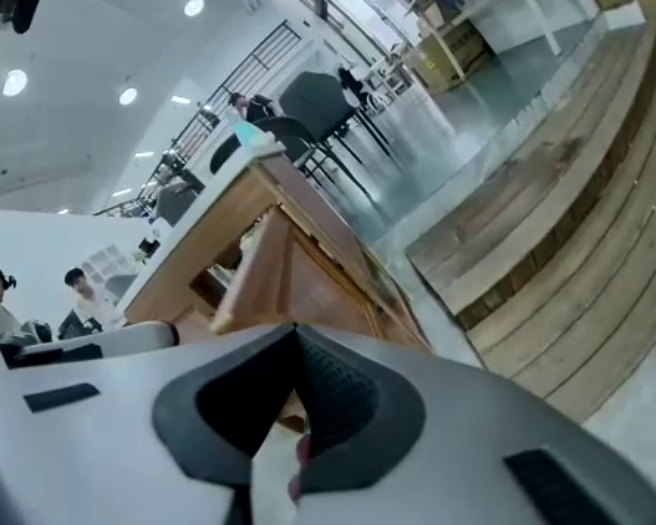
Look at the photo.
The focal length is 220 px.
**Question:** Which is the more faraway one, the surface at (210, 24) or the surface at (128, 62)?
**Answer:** the surface at (210, 24)

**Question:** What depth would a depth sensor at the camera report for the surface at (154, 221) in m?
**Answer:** 0.66 m

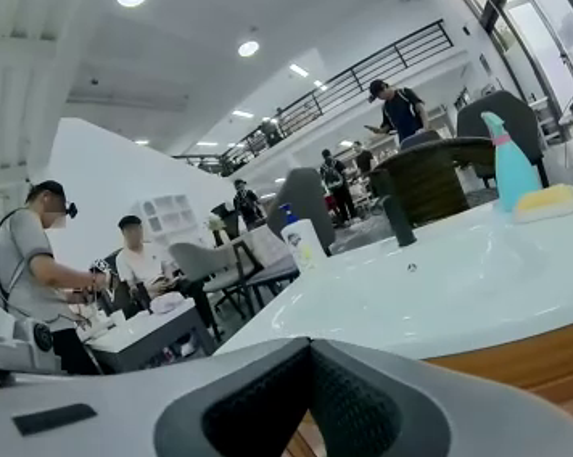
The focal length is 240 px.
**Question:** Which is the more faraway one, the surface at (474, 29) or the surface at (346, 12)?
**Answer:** the surface at (346, 12)

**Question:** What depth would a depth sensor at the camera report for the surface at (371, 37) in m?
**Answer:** 4.94 m

